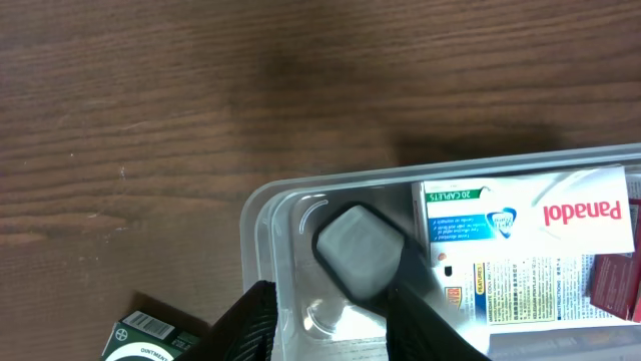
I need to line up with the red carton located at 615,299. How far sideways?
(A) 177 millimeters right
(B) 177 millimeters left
A
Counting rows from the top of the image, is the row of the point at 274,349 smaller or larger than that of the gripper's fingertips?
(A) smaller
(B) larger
B
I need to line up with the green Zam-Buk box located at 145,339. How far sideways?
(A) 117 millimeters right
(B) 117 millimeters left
B
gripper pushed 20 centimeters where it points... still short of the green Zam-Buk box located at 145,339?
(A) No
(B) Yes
A
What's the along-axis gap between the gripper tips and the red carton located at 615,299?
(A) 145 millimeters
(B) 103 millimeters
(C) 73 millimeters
C
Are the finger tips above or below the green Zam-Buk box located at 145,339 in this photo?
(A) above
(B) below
A
